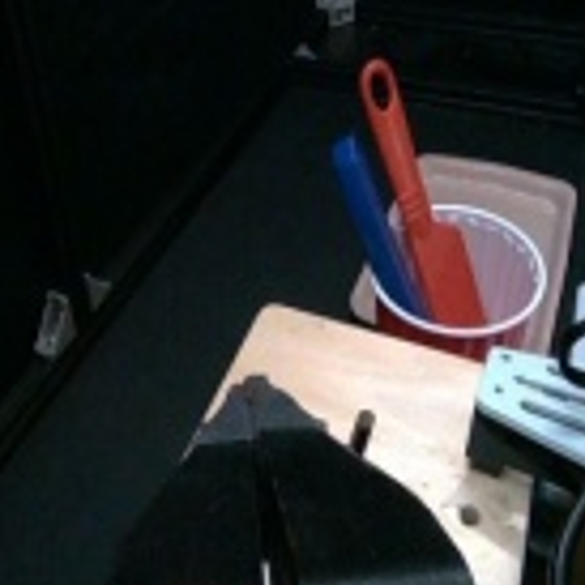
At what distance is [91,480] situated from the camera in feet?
1.46

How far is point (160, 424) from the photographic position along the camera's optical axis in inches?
18.70

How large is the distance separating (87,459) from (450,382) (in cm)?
26.1

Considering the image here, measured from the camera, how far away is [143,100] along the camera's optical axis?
593mm

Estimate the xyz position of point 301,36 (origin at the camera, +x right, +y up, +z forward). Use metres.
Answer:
(0.010, 0.256, 0.901)

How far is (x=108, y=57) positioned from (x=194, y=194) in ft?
0.48

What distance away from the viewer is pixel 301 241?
2.005 feet

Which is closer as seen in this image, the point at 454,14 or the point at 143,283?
the point at 143,283

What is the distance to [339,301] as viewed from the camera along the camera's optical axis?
0.55 metres

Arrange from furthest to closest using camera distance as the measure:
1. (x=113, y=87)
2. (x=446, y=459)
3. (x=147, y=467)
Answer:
(x=113, y=87), (x=147, y=467), (x=446, y=459)

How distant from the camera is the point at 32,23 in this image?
1.421ft

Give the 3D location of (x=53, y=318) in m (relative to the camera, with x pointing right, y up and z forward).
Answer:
(-0.184, -0.015, 0.502)

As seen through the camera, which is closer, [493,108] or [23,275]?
[23,275]

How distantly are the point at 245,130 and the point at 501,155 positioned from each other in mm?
266

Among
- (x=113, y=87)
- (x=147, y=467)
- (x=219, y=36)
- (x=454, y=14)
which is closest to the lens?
(x=147, y=467)

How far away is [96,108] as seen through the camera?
53.4 cm

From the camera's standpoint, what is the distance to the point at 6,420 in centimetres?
46.1

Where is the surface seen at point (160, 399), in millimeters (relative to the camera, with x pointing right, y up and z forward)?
(-99, -60, 492)

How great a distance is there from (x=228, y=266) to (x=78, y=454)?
0.19m

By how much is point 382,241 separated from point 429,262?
0.05 meters

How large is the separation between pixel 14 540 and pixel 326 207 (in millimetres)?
360

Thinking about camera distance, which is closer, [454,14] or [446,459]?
[446,459]

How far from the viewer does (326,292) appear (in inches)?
22.09
